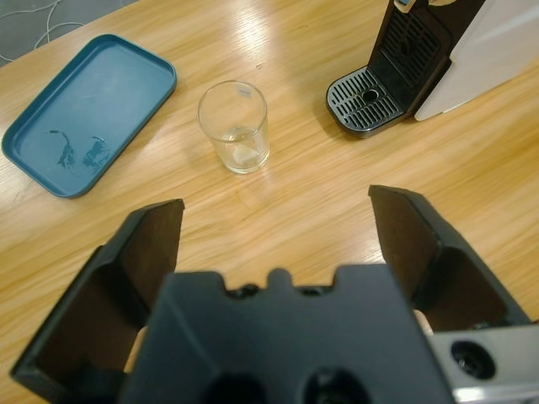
Were the photo reflected across its horizontal midline, where would the drip tray at pixel x=362, y=105 end up, right or left? Answer: right
Were the drip tray at pixel x=362, y=105 exchanged with an item placed at the very middle of the picture, in which direction, left or right, would the item be carried? Answer: right
